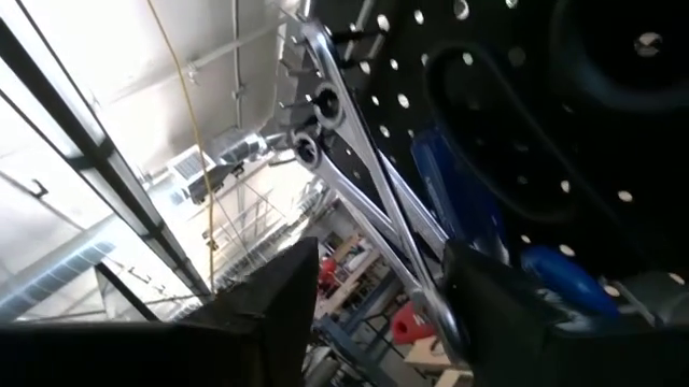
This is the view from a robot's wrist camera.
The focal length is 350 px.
the point at column 58, row 36 camera depth (m): 2.0
the point at column 278, row 34 depth estimate (m): 3.4
line length the point at column 363, row 352 to the point at column 296, row 331 (m): 2.5
